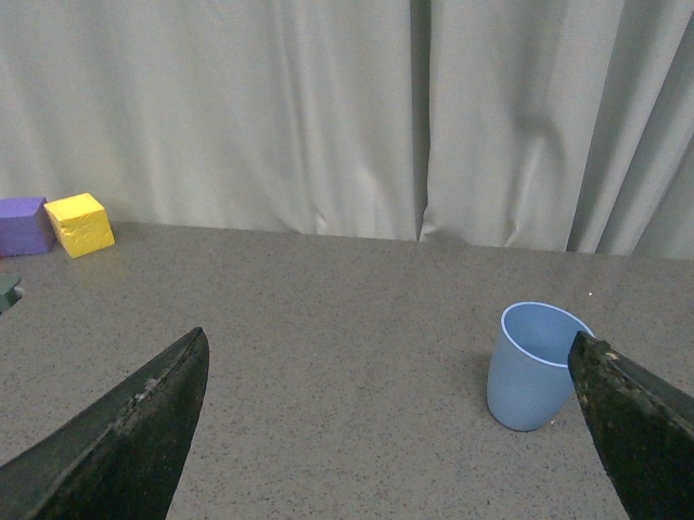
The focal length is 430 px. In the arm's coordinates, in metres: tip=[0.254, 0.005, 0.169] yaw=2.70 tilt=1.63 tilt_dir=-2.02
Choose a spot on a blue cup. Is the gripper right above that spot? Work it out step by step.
Blue cup: at (531, 366)
Where the gripper would land: below the picture
Error right in the picture ≈ 0.140 m
Error up in the picture ≈ 0.180 m
Picture right, in the arm's axes = (cos(yaw), sin(yaw)) = (cos(2.70), sin(2.70)) = (-0.904, 0.427)
Picture up, in the arm's axes = (-sin(yaw), cos(yaw)) = (-0.427, -0.904)
Move = error right × picture right + error up × picture up = 0.140 × (-0.904, 0.427) + 0.180 × (-0.427, -0.904) = (-0.203, -0.103) m
Goal = tip + move = (0.254, 0.005) + (-0.203, -0.103) = (0.051, -0.098) m
Distance to move = √((-0.203)² + (-0.103)²) = 0.228 m
Lined up (within 0.02 m)? 0.228 ≥ 0.02, so no
